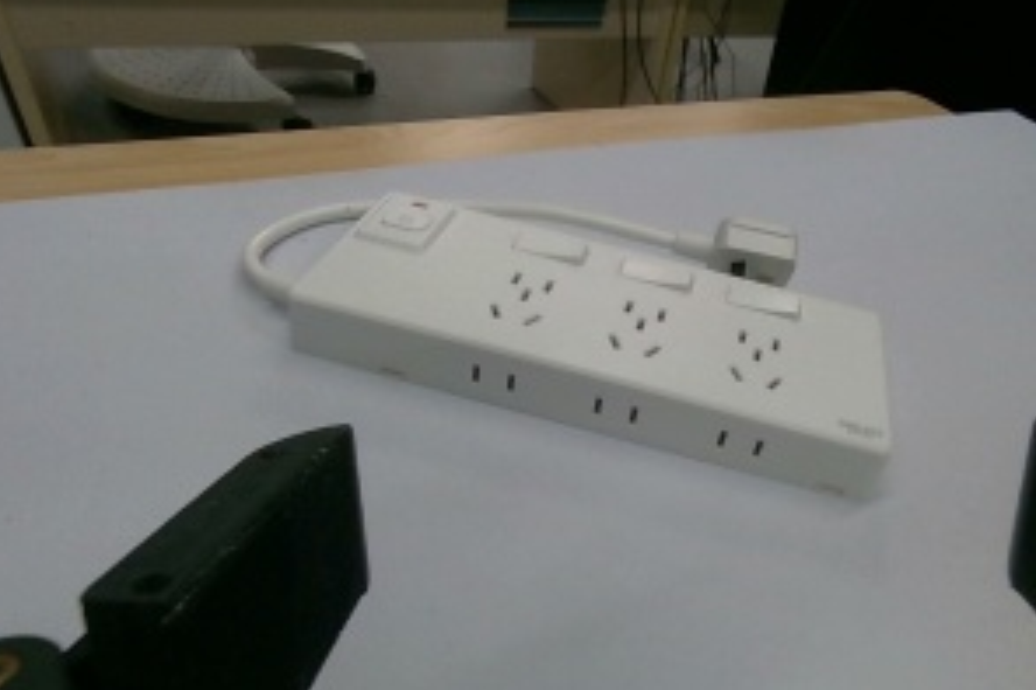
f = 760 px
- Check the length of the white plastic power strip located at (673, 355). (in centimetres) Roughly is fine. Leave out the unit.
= 21
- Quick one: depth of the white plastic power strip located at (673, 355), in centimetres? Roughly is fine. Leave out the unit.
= 27
